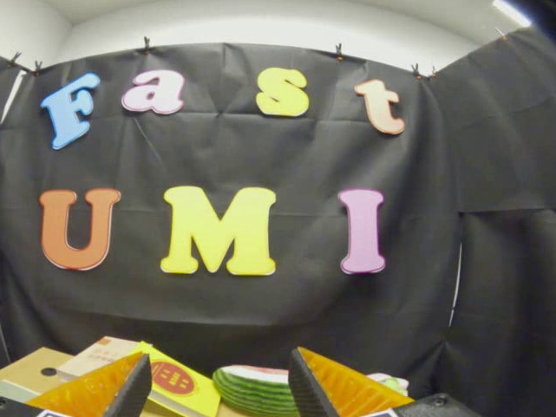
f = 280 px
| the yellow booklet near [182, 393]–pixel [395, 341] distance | 71.7 centimetres |
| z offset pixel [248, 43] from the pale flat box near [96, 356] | 43.5 centimetres |
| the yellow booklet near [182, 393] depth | 46.7 centimetres |
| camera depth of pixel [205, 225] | 80.7 centimetres |
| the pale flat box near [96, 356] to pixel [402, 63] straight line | 163.1 centimetres |
